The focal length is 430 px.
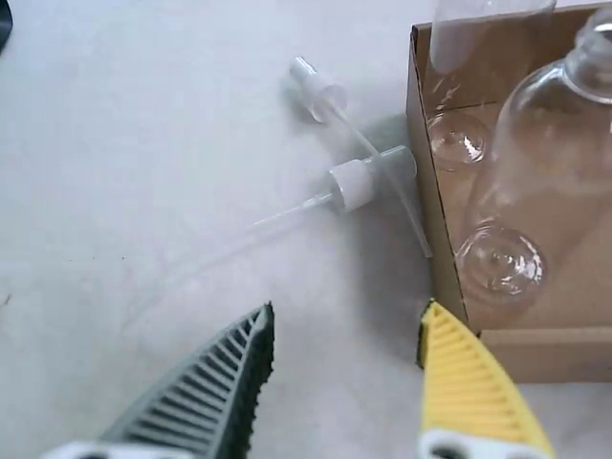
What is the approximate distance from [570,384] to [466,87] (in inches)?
4.53

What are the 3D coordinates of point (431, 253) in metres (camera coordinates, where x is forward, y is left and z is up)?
(0.159, -0.049, -0.010)

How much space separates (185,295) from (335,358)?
0.207 ft

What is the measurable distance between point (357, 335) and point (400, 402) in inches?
1.03

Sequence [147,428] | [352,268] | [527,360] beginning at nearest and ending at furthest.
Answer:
[147,428] → [527,360] → [352,268]

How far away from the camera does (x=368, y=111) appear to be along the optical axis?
20.3cm

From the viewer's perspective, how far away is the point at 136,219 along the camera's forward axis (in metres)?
0.19

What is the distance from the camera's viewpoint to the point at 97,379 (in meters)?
0.16

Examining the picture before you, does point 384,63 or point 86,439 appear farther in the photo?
point 384,63

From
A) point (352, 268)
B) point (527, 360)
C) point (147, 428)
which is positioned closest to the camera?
point (147, 428)

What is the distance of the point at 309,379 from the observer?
154 millimetres

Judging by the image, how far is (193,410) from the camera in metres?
0.09

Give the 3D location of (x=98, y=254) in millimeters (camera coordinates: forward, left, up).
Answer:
(183, 83, -12)

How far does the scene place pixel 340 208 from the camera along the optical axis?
176 millimetres

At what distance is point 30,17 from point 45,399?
0.22 meters

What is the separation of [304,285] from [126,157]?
10.5 cm

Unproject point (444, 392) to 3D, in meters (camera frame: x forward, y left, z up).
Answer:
(0.095, -0.032, -0.036)

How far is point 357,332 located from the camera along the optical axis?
0.524ft

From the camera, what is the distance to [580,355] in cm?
11.9

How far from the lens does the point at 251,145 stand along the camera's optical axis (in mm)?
200

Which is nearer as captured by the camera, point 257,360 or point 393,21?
point 257,360

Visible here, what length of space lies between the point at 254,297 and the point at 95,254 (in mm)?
72

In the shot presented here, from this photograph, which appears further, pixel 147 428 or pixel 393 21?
pixel 393 21
